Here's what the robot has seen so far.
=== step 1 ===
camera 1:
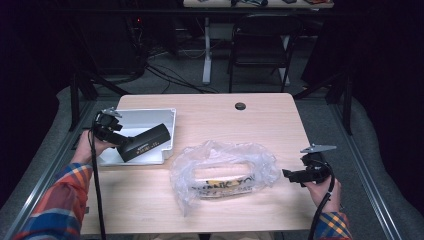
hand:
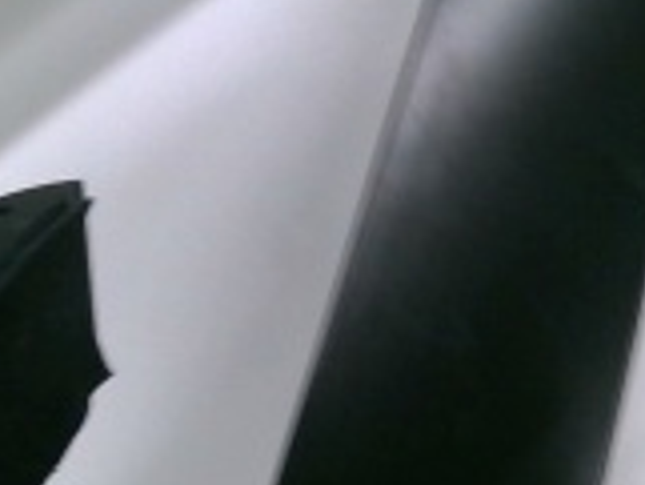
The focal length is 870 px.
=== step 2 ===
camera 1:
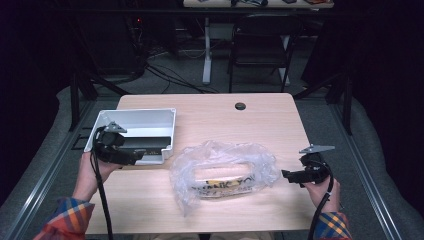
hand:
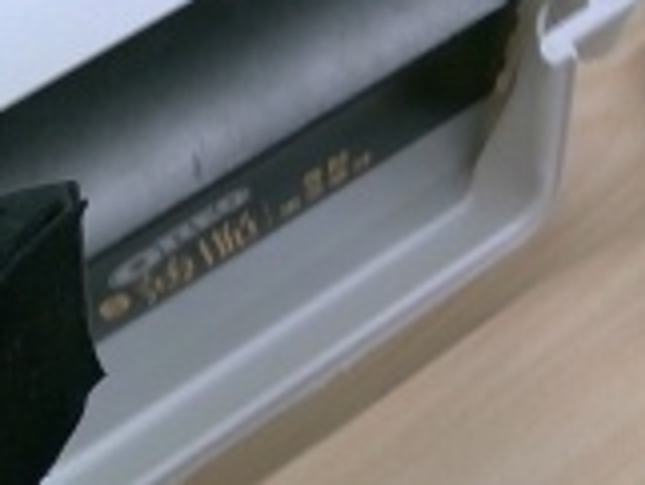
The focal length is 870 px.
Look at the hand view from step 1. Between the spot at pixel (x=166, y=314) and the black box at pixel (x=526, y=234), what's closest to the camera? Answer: Of the spot at pixel (x=166, y=314) and the black box at pixel (x=526, y=234), the camera is closer to the black box at pixel (x=526, y=234).
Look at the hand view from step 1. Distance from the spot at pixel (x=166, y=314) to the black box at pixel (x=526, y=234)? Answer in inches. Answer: The distance separating the black box at pixel (x=526, y=234) and the spot at pixel (x=166, y=314) is roughly 3.8 in.
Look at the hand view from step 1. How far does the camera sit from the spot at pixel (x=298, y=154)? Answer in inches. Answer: The estimated depth of the spot at pixel (x=298, y=154) from the camera is 8.2 in.
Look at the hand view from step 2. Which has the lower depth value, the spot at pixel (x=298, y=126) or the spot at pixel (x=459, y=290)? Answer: Of the spot at pixel (x=298, y=126) and the spot at pixel (x=459, y=290), nearest the camera position is the spot at pixel (x=298, y=126).
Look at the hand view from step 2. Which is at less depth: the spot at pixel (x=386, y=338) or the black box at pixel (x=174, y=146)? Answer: Depth-wise, of the spot at pixel (x=386, y=338) and the black box at pixel (x=174, y=146), the nearer is the black box at pixel (x=174, y=146).
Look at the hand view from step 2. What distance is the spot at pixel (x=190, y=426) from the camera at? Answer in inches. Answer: The camera sees the spot at pixel (x=190, y=426) at a depth of 9.2 in.
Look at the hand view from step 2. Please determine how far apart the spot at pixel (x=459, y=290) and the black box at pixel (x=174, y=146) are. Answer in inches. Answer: The straight-line distance between the spot at pixel (x=459, y=290) and the black box at pixel (x=174, y=146) is 3.7 in.
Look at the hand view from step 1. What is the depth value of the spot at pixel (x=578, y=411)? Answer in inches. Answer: The camera sees the spot at pixel (x=578, y=411) at a depth of 4.9 in.
